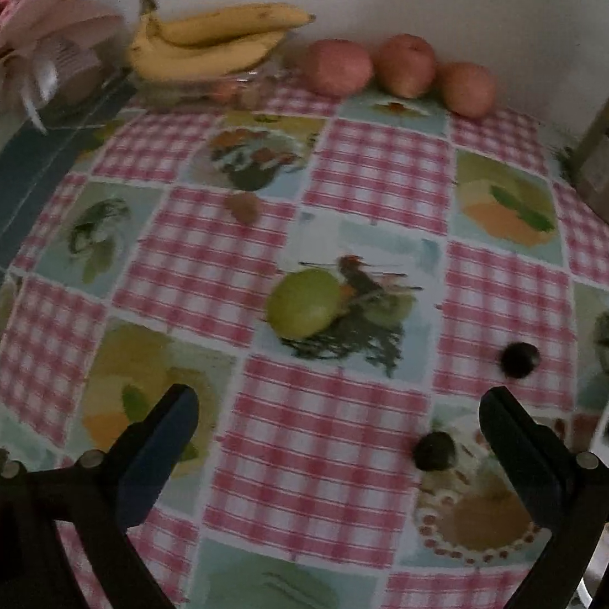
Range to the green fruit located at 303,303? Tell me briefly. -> That's 20 cm.
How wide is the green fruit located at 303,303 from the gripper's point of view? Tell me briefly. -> I'd put it at 5 cm.
